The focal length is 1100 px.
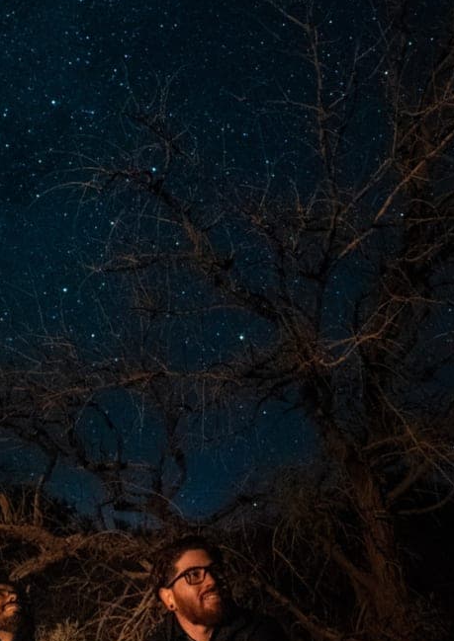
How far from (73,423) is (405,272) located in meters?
2.79

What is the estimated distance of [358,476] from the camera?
8.51 meters

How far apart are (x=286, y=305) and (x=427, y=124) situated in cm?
163

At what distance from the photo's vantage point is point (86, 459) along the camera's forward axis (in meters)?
8.86

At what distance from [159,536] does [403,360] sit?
2.38 metres

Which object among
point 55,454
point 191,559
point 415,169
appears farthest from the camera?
point 55,454

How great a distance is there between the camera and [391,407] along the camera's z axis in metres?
8.00

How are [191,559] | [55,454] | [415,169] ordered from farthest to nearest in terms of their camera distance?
[55,454], [415,169], [191,559]

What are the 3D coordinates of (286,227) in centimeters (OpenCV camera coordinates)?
(42, -67, 794)

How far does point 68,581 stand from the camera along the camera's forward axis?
9037 millimetres

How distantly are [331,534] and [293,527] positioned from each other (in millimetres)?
299

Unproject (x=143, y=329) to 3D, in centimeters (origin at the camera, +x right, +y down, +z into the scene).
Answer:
(-63, 6, 833)

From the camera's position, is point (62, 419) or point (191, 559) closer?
point (191, 559)

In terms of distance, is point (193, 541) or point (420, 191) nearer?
point (193, 541)

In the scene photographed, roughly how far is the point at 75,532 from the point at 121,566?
66 cm

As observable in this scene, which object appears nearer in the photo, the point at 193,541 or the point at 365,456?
the point at 193,541

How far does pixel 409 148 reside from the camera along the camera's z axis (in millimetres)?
7918

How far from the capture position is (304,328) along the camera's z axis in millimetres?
7933

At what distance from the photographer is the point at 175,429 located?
8.55 metres

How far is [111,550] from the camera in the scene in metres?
8.85

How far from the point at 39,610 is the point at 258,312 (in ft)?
13.2

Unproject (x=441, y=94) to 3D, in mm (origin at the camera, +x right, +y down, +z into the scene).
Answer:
(1525, -1619, 7893)

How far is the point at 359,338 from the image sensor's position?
24.4 ft
